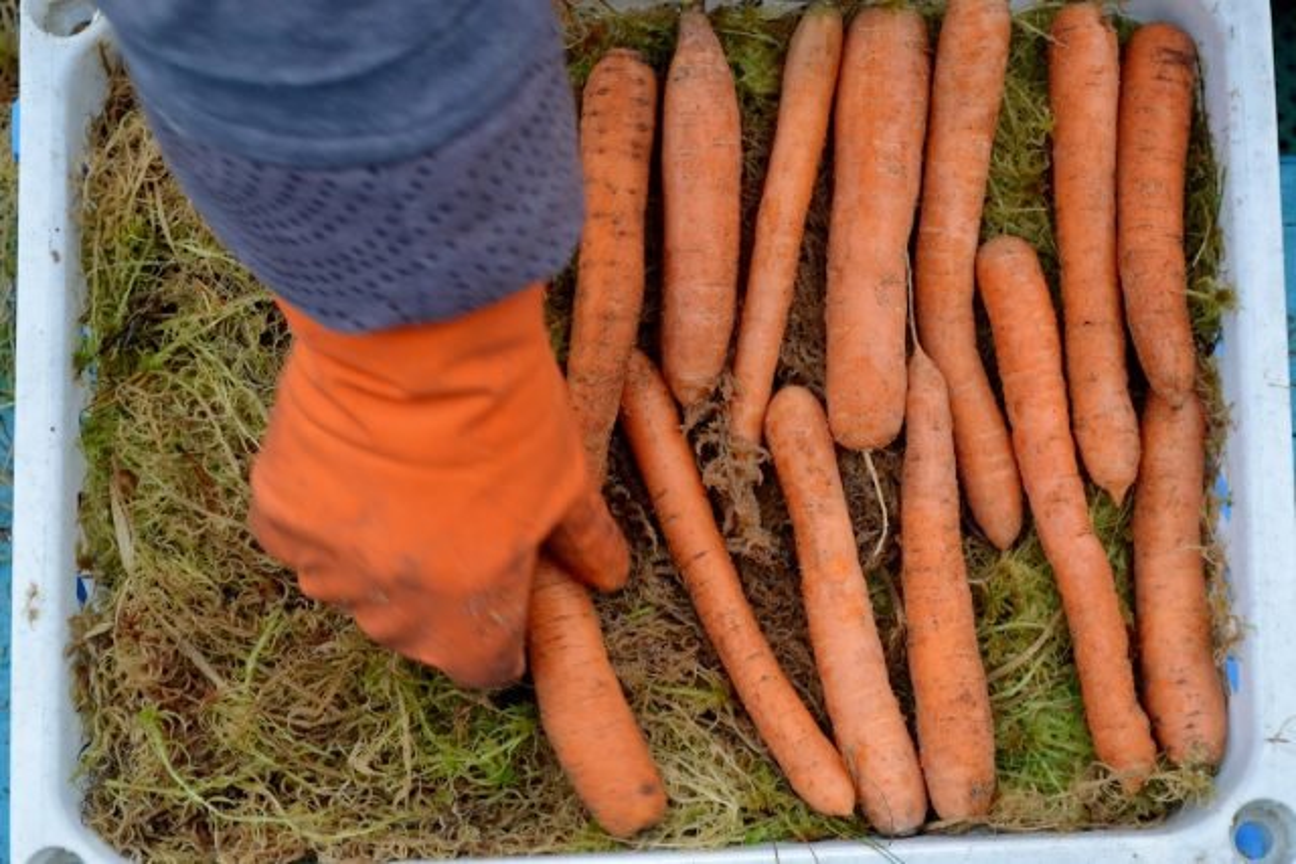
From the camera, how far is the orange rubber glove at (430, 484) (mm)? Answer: Approximately 760 millimetres.
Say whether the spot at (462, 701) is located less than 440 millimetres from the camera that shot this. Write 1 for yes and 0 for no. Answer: 0
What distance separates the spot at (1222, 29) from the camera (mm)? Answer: 928 millimetres.
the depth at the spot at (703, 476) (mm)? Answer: Close to 918 millimetres.
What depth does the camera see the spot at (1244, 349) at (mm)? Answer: It's about 907 millimetres away.
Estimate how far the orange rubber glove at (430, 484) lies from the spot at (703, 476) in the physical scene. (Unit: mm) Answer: I'd say 186 millimetres.
